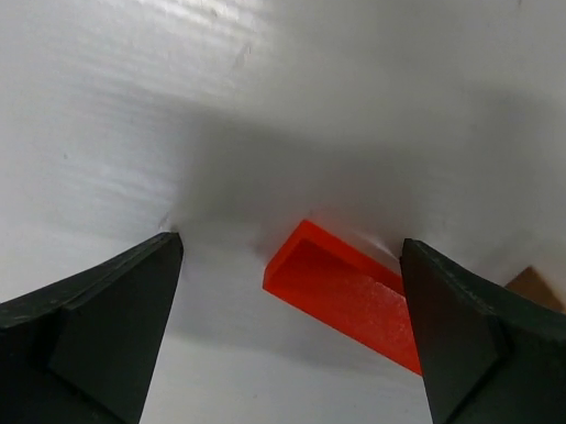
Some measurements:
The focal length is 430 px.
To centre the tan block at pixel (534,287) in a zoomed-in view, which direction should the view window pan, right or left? Right
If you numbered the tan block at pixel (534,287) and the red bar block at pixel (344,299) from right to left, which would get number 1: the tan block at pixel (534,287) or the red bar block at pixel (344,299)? The tan block
